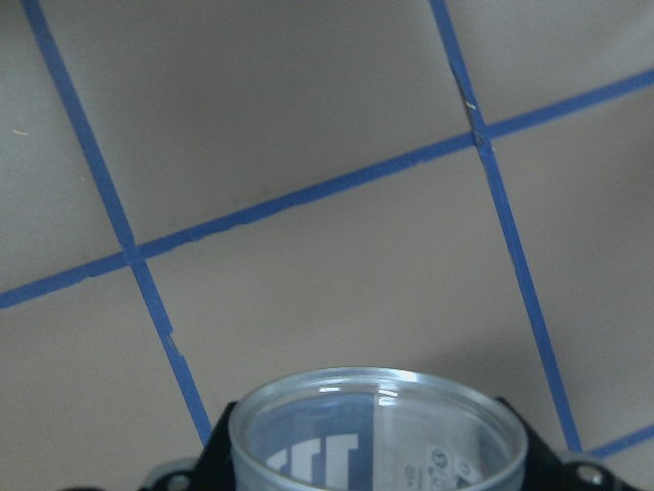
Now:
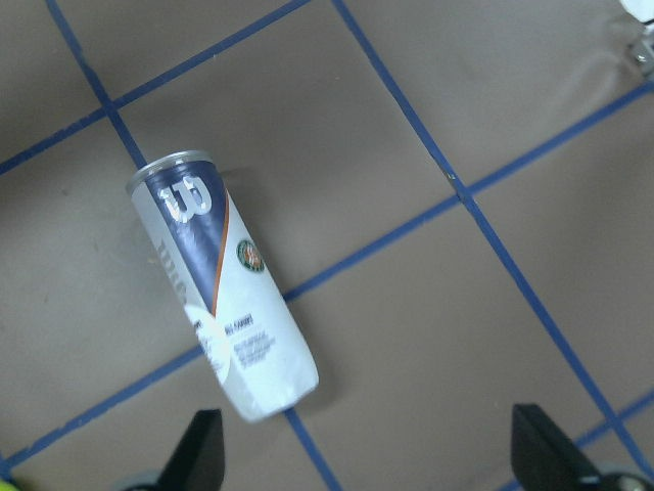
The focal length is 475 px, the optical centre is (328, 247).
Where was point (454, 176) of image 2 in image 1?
[474, 105]
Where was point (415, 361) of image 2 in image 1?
[366, 339]
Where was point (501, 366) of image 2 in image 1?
[468, 362]
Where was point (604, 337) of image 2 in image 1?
[597, 348]
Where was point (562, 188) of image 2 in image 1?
[603, 155]
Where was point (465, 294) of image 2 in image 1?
[448, 266]
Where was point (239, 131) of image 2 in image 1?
out of view
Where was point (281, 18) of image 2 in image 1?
out of view
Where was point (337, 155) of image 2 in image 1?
[322, 38]
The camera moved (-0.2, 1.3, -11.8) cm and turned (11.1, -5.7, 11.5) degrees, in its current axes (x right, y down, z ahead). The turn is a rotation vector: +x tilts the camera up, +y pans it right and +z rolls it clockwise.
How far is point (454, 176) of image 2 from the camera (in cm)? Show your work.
Match in image 1: (474, 105)
Lens distortion: small
Without the rotation = (474, 105) rotated by (-11.1, 5.7, -11.5) degrees = (497, 167)
Disparity in x = 497 - 454 = 43 px
Pixels from centre = 497 - 328 = 169 px
Depth = (focal length * move right - pixels from centre * move ahead) / disparity = (475 * (-0.2) - 169 * (-11.8)) / 43 = (-95 - (-1994.2)) / 43 = 1899.2 / 43 = 44.2 cm
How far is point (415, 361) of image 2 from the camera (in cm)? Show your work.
Match in image 1: (366, 339)
Lens distortion: small
Without the rotation = (366, 339) rotated by (-11.1, 5.7, -11.5) degrees = (446, 426)
Disparity in y = 426 - 361 = 65 px
Pixels from centre = 426 - 247 = 179 px
Depth = (focal length * move down - pixels from centre * move ahead) / disparity = (475 * 1.3 - 179 * (-11.8)) / 65 = (617.5 - (-2112.2)) / 65 = 2729.7 / 65 = 42.0 cm
